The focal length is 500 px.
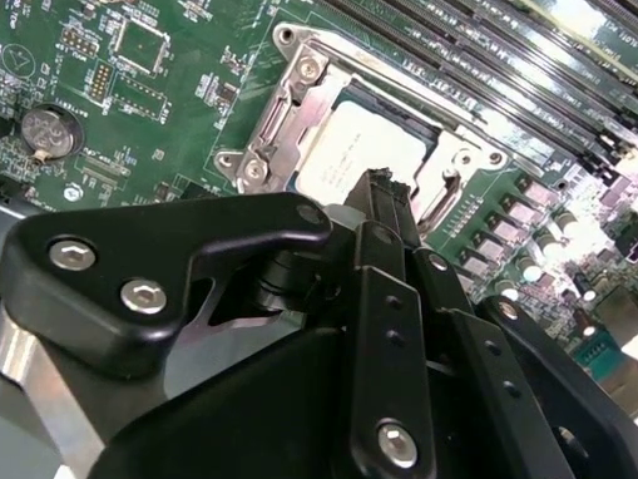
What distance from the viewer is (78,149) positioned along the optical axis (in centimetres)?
20.7

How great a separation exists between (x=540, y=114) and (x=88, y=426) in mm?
180

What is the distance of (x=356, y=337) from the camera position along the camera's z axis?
0.082 metres

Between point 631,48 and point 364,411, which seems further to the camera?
point 631,48

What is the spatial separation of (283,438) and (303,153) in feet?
0.458

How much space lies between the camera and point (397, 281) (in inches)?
4.06

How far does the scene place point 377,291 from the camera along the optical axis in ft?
0.314

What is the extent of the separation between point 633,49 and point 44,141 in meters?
0.226

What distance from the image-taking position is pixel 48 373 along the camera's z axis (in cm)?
7.3

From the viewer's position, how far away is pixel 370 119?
0.184m

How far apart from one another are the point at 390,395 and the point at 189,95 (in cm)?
15.5

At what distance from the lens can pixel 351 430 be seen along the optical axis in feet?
0.211

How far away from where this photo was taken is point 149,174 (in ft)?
0.691

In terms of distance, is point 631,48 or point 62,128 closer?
point 631,48

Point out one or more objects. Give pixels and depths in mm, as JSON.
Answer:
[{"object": "cpu", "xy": [356, 152], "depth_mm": 191}]

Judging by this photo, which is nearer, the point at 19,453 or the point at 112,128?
the point at 19,453

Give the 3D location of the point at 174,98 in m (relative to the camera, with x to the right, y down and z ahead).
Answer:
(-0.056, -0.055, 0.193)

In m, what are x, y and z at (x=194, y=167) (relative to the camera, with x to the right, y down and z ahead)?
(-0.051, -0.030, 0.208)
